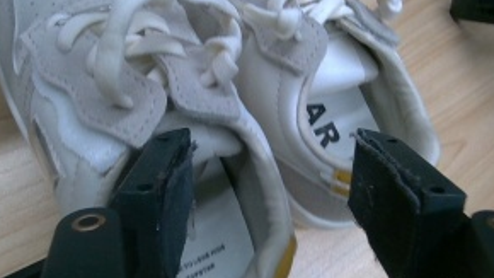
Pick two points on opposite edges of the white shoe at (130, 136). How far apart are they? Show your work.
Real size ≈ 5.9 cm
Endpoints: (39, 162), (242, 106)
Apparent size = √((242 − 39)² + (162 − 106)²) = 211 px
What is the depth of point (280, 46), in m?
0.12
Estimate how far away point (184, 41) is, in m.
0.11
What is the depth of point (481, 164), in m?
0.22
